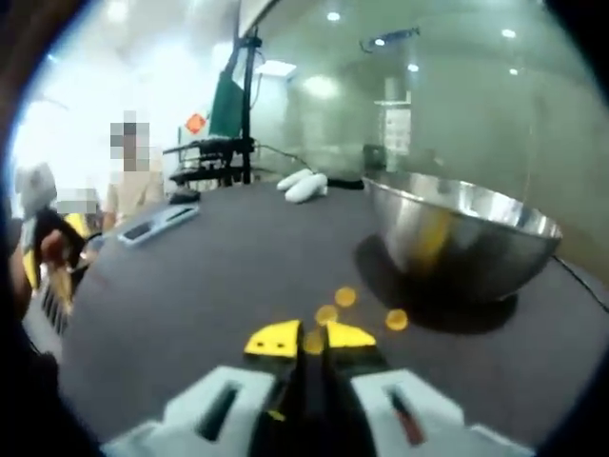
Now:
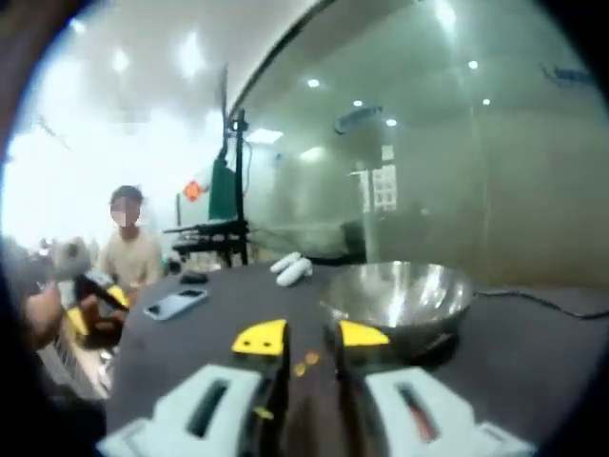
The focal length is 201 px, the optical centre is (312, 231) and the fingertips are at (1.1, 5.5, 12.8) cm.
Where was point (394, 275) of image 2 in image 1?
[452, 189]
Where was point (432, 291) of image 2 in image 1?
[498, 218]
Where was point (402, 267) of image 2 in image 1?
[459, 185]
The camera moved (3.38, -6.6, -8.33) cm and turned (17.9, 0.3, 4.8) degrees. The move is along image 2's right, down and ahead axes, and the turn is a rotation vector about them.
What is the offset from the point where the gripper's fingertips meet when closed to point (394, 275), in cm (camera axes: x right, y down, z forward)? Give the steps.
In image 1: (452, 189)
Lens distortion: too large to triangulate
Depth ≈ 29.7 cm
Right of the camera ≈ 13.1 cm
Down from the camera ≈ 7.1 cm
From the fingertips = (right, down, depth) - fingertips = (13.1, 7.1, 29.7) - (1.1, 5.5, 12.8) = (12.0, 1.6, 16.9) cm
Is that point where the fingertips would close? no
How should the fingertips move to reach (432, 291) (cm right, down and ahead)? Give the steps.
In image 1: (498, 218)
Lens distortion: too large to triangulate
Depth ≈ 23.9 cm
Right of the camera ≈ 17.0 cm
Down from the camera ≈ 8.6 cm
From the fingertips = (right, down, depth) - fingertips = (17.0, 8.6, 23.9) - (1.1, 5.5, 12.8) = (15.9, 3.1, 11.1) cm
Is that point where the fingertips would close? no
